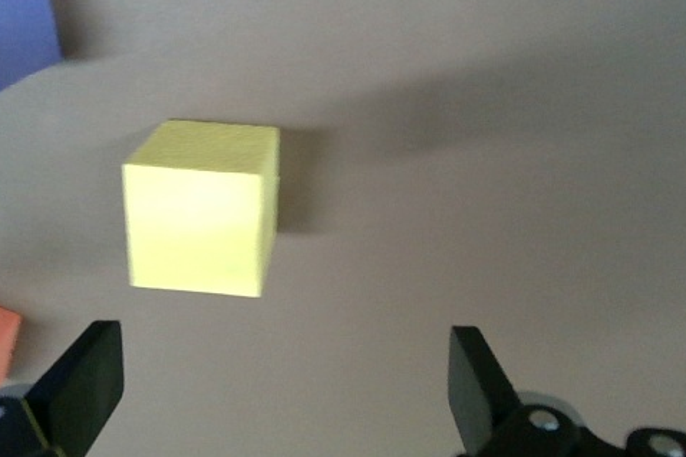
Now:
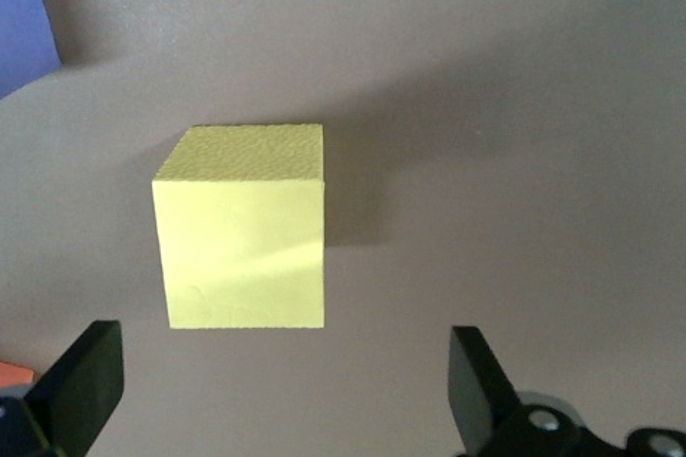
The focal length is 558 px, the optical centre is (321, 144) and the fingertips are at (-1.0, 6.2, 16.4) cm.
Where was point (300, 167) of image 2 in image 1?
[247, 163]
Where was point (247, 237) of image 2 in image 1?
[198, 218]
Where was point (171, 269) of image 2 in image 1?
[135, 238]
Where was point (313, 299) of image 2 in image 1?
[250, 273]
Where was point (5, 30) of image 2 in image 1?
[16, 30]
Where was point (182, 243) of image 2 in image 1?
[145, 217]
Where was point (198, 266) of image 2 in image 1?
[157, 238]
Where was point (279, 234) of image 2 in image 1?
[224, 217]
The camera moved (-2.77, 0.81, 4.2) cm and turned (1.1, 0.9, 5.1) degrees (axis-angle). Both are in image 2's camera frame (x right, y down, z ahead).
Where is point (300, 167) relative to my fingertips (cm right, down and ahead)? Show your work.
In image 1: (247, 163)
Lens distortion: small
With the camera's turn undone = (247, 163) rotated by (-1.1, -0.9, -5.1) degrees = (240, 181)
Shift in x = 240 - 300 = -60 px
Pixels from centre = 240 - 321 = -81 px
Depth = (focal length * move right - pixels from centre * move ahead) / shift = (558 * (-2.77) - (-81) * 4.2) / (-60) = (-1545.66 - (-340.2)) / (-60) = -1205.46 / (-60) = 20.1 cm
Right of the camera = (x - centre x) * depth / focal length = (300 - 321) * 20.1 / 558 = -0.8 cm
Down from the camera = (y - centre y) * depth / focal length = (167 - 144) * 20.1 / 558 = 0.8 cm
From the fingertips = (right, down, depth) - fingertips = (-0.8, 0.8, 20.1) - (-1.0, 6.2, 16.4) = (0.2, -5.4, 3.7) cm
Between the fingers? no
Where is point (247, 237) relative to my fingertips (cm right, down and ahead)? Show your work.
In image 1: (198, 218)
Lens distortion: small
With the camera's turn undone = (198, 218) rotated by (-1.1, -0.9, -5.1) degrees = (196, 240)
Shift in x = 196 - 247 = -51 px
Pixels from centre = 196 - 321 = -125 px
Depth = (focal length * move right - pixels from centre * move ahead) / shift = (558 * (-2.77) - (-125) * 4.2) / (-51) = (-1545.66 - (-525)) / (-51) = -1020.66 / (-51) = 20.0 cm
Right of the camera = (x - centre x) * depth / focal length = (247 - 321) * 20.0 / 558 = -2.7 cm
Down from the camera = (y - centre y) * depth / focal length = (237 - 144) * 20.0 / 558 = 3.3 cm
From the fingertips = (right, down, depth) - fingertips = (-2.7, 3.3, 20.0) - (-1.0, 6.2, 16.4) = (-1.7, -2.9, 3.6) cm
Between the fingers? no
